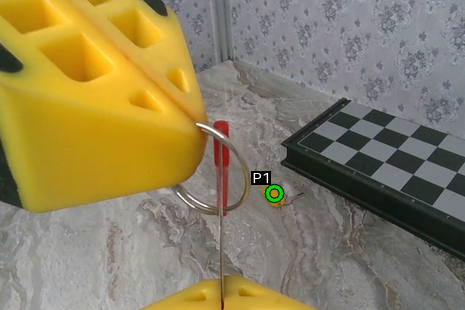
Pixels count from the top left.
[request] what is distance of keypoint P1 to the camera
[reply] 487 millimeters
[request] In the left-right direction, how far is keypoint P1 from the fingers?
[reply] 84 millimeters to the right
